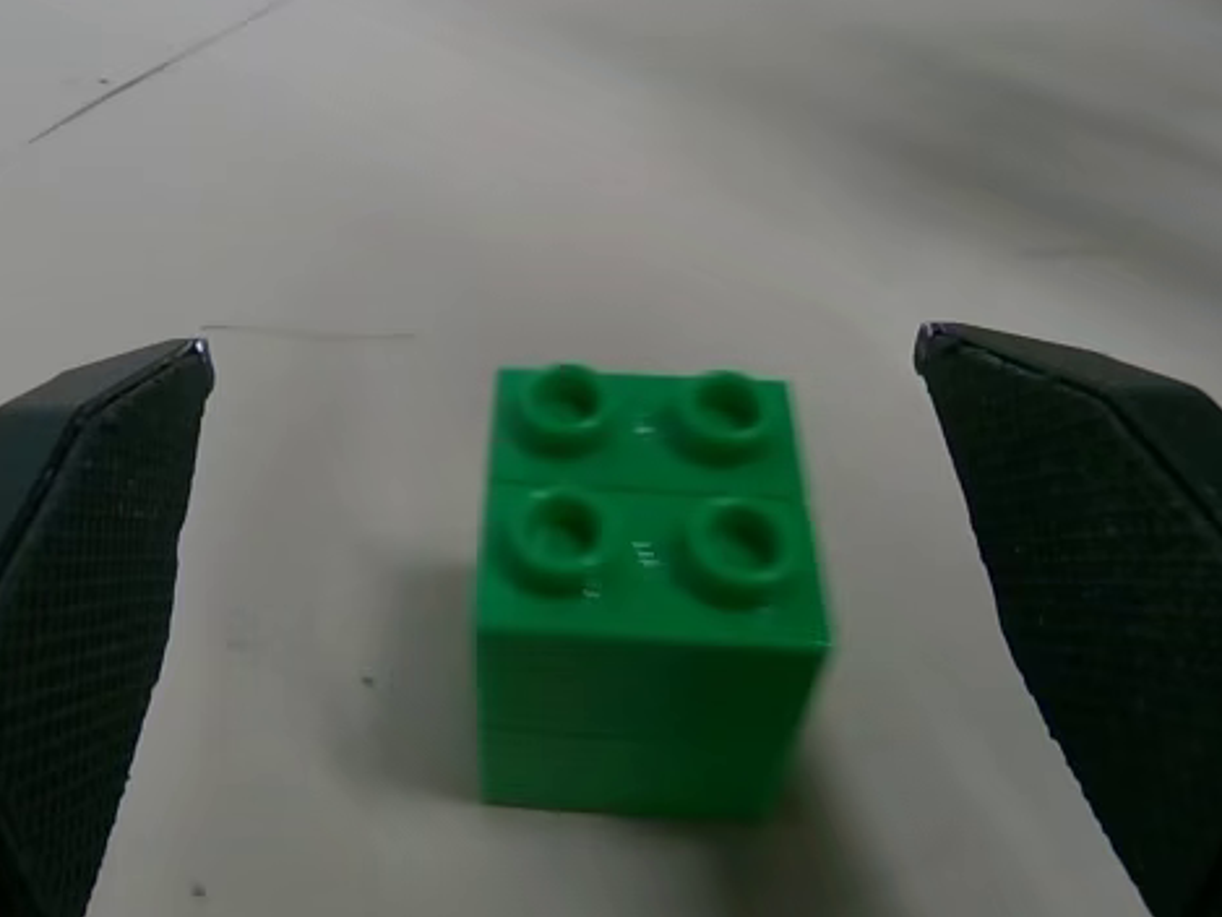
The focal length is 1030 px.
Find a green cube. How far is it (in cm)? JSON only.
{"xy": [644, 587], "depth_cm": 9.3}
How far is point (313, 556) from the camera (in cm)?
13.4
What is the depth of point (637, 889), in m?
0.10
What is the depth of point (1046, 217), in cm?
18.1
